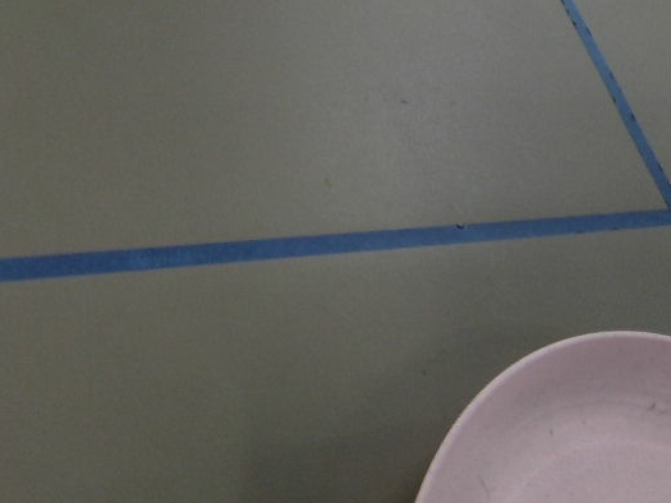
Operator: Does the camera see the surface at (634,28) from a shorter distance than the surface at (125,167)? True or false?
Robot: false
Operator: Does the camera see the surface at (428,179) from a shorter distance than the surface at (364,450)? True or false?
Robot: false
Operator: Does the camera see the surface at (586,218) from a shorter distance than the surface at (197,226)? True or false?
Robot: false
